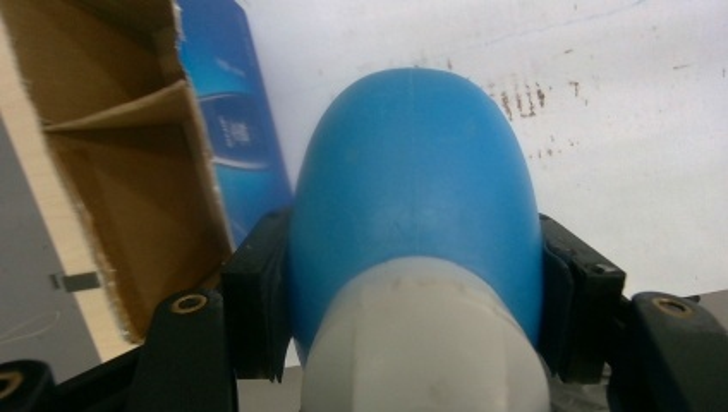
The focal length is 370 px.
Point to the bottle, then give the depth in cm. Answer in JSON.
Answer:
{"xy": [412, 187], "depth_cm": 7.5}

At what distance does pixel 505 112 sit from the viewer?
0.366m

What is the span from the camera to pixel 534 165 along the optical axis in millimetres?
376

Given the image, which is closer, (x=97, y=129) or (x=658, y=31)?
(x=97, y=129)

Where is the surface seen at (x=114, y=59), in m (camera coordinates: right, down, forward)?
(-0.205, -0.121, 0.303)

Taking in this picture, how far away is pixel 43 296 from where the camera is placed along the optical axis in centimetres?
114.1

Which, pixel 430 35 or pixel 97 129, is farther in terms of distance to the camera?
pixel 430 35

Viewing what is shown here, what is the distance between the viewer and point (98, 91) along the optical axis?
0.277 m

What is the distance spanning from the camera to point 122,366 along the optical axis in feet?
0.221

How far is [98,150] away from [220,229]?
0.531 feet

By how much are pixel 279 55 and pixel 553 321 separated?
1.173 feet

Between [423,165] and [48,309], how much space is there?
1.498m

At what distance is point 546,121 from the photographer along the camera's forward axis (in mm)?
366

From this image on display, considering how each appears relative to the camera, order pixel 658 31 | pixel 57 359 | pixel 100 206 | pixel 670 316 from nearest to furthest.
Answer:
pixel 670 316 < pixel 100 206 < pixel 658 31 < pixel 57 359

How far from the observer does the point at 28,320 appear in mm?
1160

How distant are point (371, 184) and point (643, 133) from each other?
402 millimetres

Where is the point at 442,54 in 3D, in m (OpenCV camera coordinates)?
(0.075, -0.147, 0.359)

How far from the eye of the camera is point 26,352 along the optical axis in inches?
46.61
